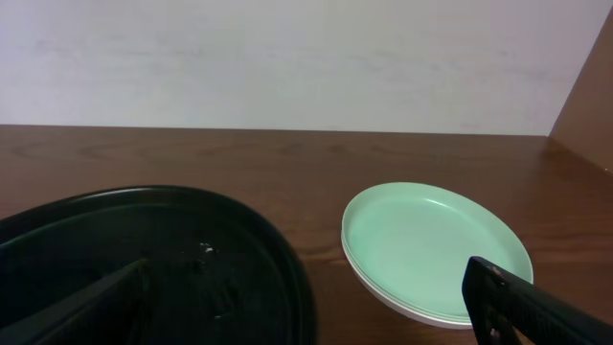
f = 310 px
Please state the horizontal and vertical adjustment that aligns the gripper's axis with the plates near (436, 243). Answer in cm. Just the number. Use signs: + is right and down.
[14.5, 14.4]
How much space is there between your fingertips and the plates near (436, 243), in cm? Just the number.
29.1
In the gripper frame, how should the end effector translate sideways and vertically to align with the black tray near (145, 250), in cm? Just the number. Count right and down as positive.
[-16.6, 13.7]
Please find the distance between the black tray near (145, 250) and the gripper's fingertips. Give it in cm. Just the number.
28.4
